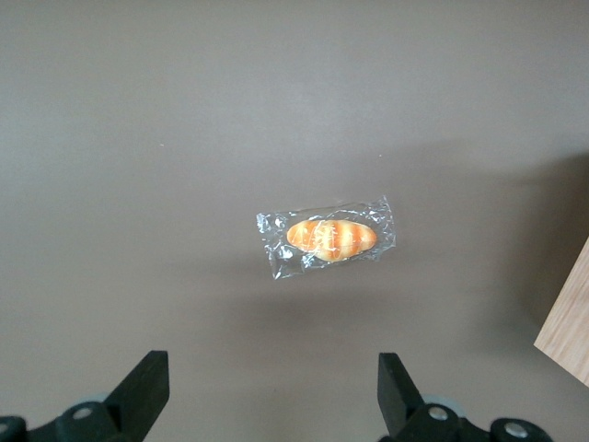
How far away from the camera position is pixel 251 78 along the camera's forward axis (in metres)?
0.521

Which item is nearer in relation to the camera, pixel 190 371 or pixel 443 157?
pixel 443 157

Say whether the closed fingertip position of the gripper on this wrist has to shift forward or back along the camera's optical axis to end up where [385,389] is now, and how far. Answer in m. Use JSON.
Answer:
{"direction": "back", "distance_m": 0.028}

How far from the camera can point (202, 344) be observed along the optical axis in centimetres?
57.0

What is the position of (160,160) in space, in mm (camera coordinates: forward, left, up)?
(539, 207, 99)

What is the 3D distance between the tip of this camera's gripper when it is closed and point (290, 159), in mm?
400

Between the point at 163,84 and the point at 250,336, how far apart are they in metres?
0.406

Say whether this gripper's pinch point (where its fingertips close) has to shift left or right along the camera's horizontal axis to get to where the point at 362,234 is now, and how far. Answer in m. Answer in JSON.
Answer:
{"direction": "right", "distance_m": 0.107}

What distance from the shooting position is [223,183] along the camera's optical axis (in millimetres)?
540

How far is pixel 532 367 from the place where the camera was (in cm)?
56.1

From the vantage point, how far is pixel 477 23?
0.502 metres

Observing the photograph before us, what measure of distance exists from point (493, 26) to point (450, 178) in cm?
21.9

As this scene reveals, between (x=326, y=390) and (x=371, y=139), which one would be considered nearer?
(x=371, y=139)

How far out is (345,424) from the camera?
22.85 inches

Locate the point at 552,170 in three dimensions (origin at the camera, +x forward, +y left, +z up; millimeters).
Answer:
(525, -378, 82)

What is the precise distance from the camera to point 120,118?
533mm

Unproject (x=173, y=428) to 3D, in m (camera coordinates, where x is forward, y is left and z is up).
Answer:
(0.591, 0.206, -0.338)

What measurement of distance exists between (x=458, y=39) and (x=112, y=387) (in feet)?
2.483

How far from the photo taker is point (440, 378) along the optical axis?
1.855 ft

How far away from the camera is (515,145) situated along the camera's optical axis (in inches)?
20.56

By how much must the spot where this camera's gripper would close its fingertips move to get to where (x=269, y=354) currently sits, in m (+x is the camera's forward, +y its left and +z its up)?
(0.405, 0.032, -0.152)

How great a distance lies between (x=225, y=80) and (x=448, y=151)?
34.6 centimetres

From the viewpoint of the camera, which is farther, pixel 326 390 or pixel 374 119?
pixel 326 390

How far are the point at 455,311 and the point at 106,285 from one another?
551 millimetres

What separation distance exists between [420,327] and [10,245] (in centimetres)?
66.0
